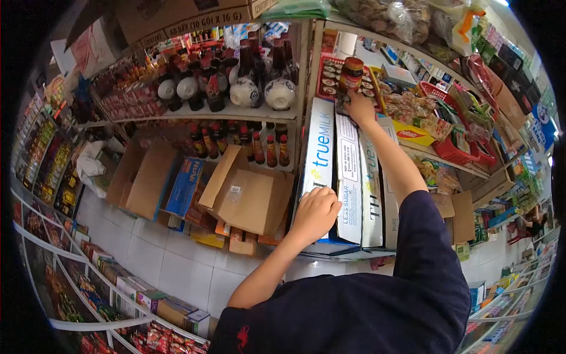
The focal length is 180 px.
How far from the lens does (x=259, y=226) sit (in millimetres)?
795

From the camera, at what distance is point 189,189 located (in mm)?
703

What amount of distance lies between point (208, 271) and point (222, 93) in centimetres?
120.7

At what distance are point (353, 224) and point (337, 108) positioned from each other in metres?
0.311

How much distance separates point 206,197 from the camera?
63.9 cm

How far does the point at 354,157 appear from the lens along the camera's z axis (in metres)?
0.405

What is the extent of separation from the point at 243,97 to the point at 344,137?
0.362 metres

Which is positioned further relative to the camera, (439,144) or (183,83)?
(439,144)

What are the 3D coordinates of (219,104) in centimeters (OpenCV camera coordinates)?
(-27.2, -29.3, 63.6)

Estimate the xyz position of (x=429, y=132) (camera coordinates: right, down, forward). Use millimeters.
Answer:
(535, -175, 520)

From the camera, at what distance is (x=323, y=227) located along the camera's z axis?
0.975ft

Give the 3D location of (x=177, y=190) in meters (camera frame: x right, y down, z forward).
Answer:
(-0.497, 0.052, 0.704)

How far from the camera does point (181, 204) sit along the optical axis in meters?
0.675

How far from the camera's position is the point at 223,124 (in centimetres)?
99.4

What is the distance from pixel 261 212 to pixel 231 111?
0.464 meters

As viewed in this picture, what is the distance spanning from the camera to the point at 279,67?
1.643ft

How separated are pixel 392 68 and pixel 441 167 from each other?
77.3 cm

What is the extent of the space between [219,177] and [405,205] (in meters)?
0.626

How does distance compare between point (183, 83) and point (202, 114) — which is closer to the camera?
point (183, 83)

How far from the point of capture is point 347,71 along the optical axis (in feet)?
1.707
